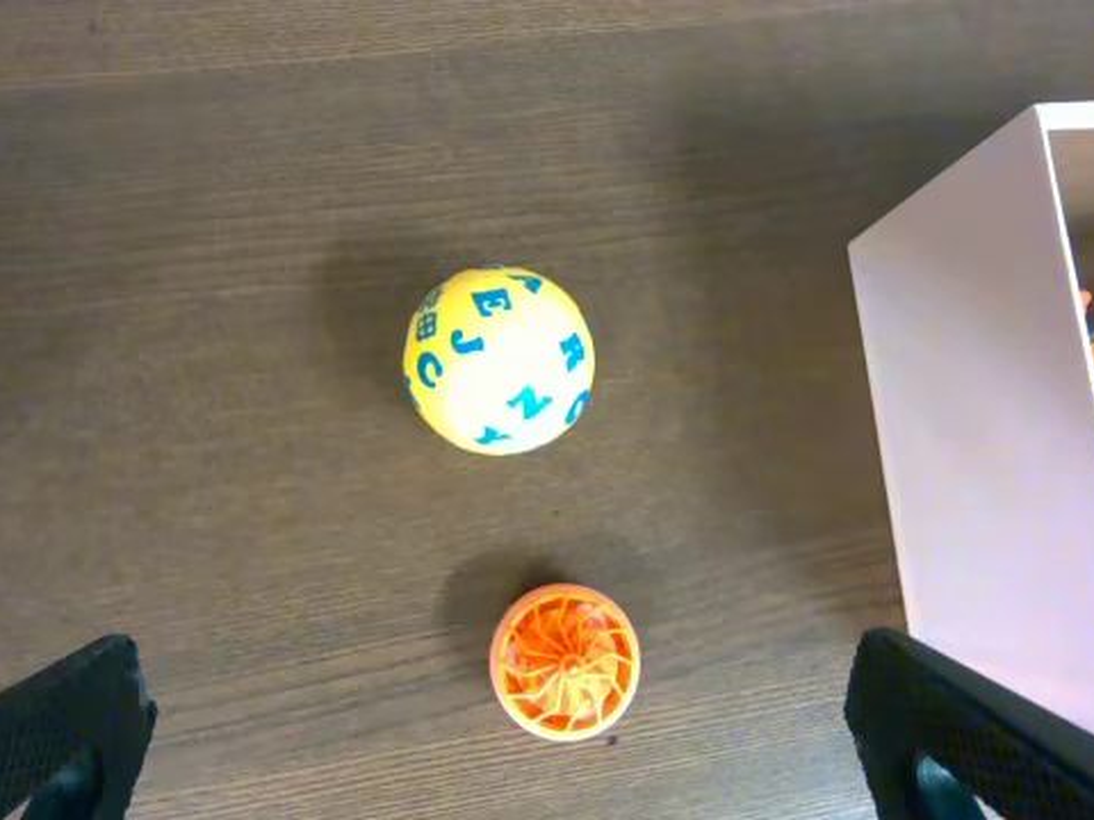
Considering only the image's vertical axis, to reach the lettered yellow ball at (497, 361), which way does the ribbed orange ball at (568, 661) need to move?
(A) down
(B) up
(B)
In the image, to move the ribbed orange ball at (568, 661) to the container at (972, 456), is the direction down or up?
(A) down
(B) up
(B)
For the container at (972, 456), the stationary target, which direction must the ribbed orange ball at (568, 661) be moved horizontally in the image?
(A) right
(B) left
(A)
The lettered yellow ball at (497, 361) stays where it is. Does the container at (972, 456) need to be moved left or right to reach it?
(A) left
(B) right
(A)
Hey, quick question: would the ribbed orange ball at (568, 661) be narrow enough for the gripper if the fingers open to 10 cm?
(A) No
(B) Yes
(B)
